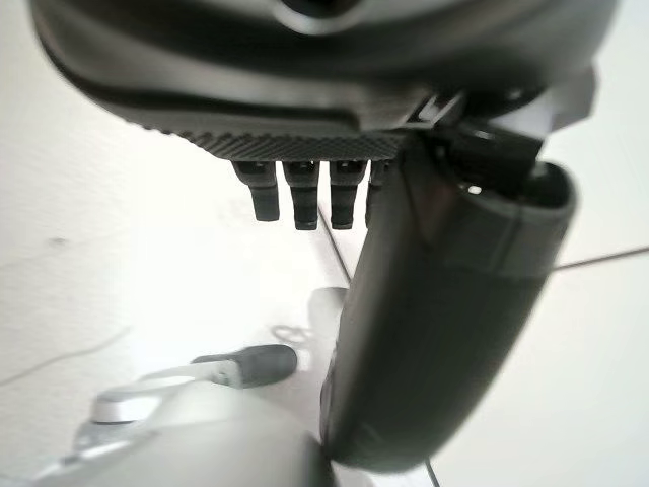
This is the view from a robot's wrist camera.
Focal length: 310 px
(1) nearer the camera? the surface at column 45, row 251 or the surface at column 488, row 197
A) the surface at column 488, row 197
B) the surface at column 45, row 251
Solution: A
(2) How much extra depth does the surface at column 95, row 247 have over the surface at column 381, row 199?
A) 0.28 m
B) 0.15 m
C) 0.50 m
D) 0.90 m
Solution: C
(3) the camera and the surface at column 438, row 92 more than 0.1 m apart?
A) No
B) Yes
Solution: A
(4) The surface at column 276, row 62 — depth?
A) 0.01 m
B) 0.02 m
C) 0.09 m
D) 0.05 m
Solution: D
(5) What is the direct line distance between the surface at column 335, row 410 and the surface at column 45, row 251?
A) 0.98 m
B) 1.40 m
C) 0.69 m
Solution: C
